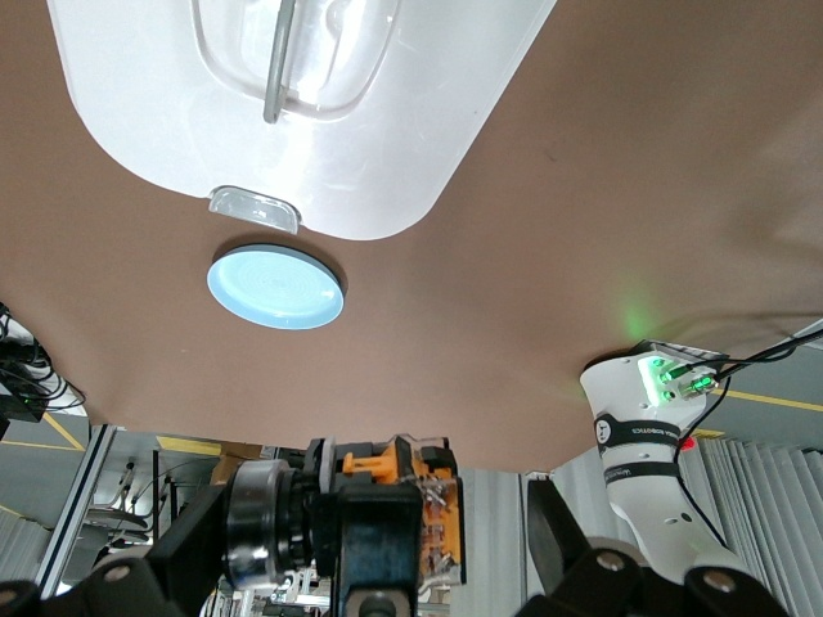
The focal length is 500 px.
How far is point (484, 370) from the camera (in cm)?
91.6
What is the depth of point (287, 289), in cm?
72.0
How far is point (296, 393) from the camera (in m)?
1.03
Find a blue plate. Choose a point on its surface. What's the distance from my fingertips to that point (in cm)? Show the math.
Where the fingertips would meet: at (381, 491), depth ~ 16.4 cm
Blue plate: at (273, 286), depth ~ 71.2 cm
Forward = object depth - fingertip depth = 71.2 - 16.4 = 54.8 cm
Right of the fingertips ~ -19.1 cm
Down from the fingertips ~ -9.5 cm
Distance = sqrt(forward**2 + right**2 + down**2) = sqrt(54.8**2 + (-19.1)**2 + (-9.5)**2) = 58.8 cm
